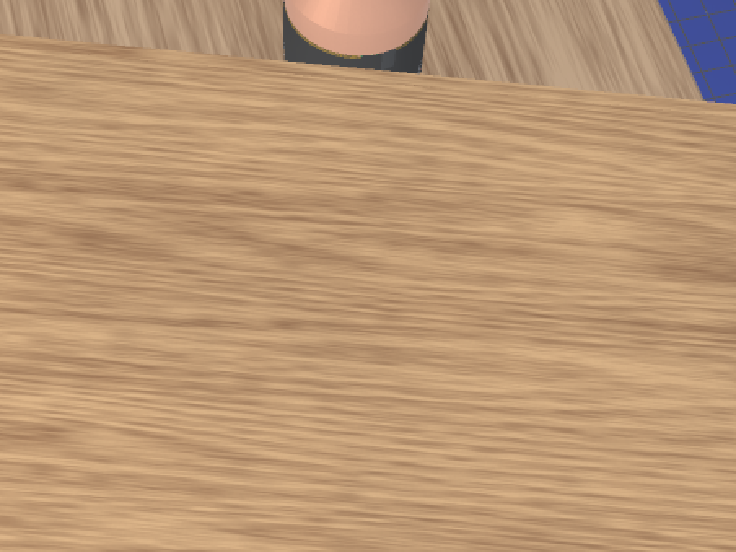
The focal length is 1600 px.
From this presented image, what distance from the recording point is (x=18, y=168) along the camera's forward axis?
39.8 centimetres

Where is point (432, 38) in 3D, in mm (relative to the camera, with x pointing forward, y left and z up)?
(736, -30, 110)

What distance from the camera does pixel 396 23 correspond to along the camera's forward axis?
2.037 feet

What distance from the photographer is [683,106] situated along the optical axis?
417mm

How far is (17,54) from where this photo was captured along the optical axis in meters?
0.41

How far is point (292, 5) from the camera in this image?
62.8 centimetres

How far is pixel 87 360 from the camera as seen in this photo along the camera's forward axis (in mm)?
373

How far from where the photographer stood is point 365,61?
0.63 m

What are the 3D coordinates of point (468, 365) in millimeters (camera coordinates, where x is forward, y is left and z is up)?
(376, -24, -21)

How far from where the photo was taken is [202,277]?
0.39 meters

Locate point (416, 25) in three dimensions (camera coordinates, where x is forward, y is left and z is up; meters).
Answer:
(0.632, -0.019, 0.099)

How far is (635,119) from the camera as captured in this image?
16.29 inches
